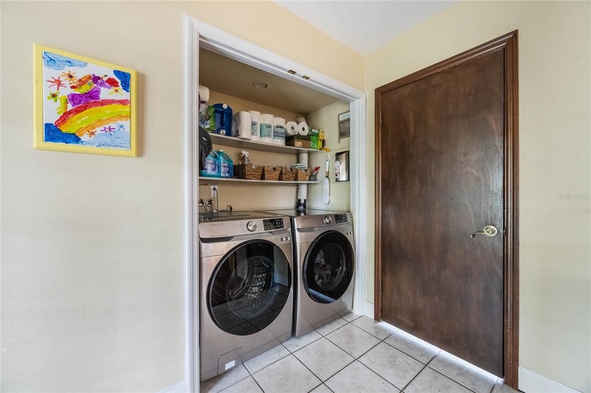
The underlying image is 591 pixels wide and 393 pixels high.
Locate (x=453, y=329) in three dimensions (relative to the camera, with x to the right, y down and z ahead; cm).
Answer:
(111, 93, 163)

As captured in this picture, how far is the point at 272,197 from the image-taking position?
2646 millimetres

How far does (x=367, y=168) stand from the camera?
7.06ft

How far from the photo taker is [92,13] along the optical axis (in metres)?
1.02

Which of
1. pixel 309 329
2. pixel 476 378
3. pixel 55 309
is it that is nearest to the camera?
pixel 55 309

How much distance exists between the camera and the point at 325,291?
1985 millimetres

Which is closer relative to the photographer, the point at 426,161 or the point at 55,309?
the point at 55,309

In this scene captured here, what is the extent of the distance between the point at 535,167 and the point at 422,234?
2.46ft

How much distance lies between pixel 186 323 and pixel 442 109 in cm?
214

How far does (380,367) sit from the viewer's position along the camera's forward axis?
5.03 ft

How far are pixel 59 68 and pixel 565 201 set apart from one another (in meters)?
2.44

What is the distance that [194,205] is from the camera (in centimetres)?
127

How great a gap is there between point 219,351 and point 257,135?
1.67 metres

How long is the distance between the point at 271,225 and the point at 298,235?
0.81 feet

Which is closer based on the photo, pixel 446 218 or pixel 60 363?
pixel 60 363

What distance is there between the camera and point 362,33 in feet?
6.19

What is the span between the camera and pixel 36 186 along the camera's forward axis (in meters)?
0.93

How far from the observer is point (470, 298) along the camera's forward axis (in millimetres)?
1548

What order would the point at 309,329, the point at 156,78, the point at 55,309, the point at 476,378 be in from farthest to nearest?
the point at 309,329 > the point at 476,378 > the point at 156,78 > the point at 55,309

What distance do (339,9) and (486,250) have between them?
1.89 metres

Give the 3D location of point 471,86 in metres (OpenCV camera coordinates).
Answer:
(1.15, -0.72, 1.53)

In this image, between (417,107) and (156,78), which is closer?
(156,78)

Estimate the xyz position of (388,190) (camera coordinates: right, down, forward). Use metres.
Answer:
(0.79, -0.05, 1.99)
